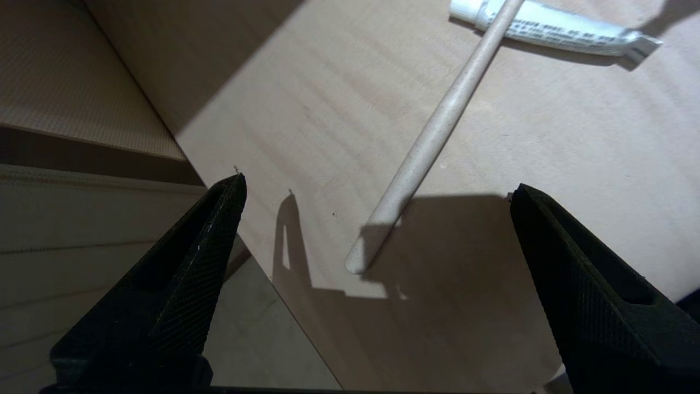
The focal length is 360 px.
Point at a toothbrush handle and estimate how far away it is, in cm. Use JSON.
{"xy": [432, 136], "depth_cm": 13.6}
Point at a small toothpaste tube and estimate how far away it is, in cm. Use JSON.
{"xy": [557, 27], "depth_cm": 12.2}
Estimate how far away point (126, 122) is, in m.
0.174
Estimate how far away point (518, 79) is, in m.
0.136
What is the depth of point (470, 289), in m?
0.141
